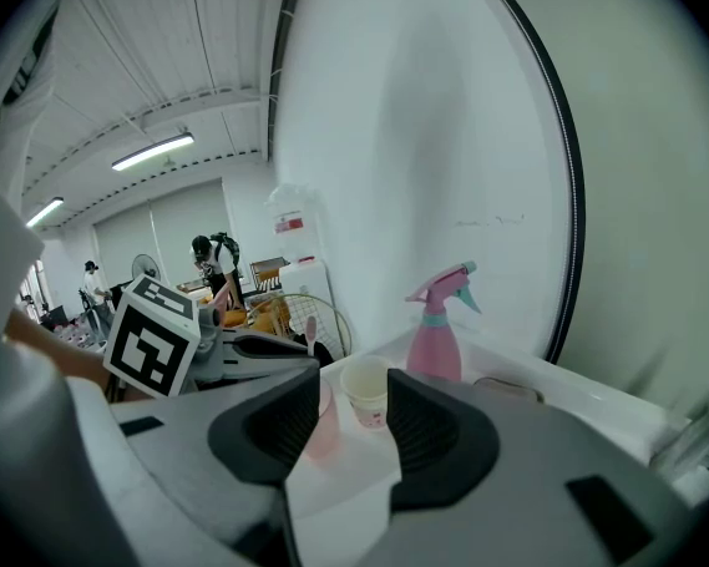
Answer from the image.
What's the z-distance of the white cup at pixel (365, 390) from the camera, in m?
approximately 0.231m
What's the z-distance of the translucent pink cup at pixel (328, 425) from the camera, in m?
approximately 0.185m
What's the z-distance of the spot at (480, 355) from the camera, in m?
approximately 0.283m
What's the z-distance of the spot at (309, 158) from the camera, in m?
approximately 0.972m
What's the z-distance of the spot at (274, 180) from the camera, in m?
approximately 3.253m
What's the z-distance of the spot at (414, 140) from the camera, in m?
approximately 0.309m
